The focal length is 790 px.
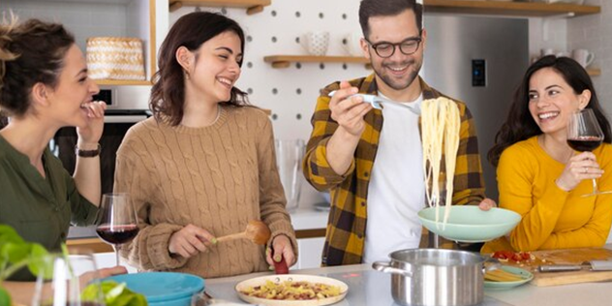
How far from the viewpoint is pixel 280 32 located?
444 centimetres

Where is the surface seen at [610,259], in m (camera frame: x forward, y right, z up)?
(2.37, 0.91, -0.32)

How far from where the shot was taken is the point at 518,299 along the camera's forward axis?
1983 millimetres

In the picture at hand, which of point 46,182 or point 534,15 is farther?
point 534,15

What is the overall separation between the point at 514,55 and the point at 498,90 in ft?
0.82

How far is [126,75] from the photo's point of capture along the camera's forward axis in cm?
378

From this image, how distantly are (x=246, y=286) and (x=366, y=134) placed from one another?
2.65ft

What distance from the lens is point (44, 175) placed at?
77.8 inches

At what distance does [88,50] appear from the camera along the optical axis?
3.82 meters

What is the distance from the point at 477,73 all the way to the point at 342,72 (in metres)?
0.85

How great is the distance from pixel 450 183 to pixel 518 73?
110 inches

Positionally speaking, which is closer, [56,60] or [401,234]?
[56,60]

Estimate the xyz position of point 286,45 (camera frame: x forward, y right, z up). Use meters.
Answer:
(4.46, -0.11, 0.61)

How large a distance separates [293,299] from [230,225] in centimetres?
59

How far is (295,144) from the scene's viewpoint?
166 inches

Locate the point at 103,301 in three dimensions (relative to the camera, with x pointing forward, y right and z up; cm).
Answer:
(106, -27, -20)

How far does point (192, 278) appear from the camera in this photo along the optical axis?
1.89 meters

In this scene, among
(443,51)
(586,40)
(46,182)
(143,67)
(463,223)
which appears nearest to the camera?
(46,182)

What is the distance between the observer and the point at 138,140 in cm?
236

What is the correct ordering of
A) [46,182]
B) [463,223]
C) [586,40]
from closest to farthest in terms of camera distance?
[46,182] < [463,223] < [586,40]

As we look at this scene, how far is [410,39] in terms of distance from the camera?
2449 millimetres

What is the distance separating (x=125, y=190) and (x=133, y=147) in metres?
0.13

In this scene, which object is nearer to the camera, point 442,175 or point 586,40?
point 442,175
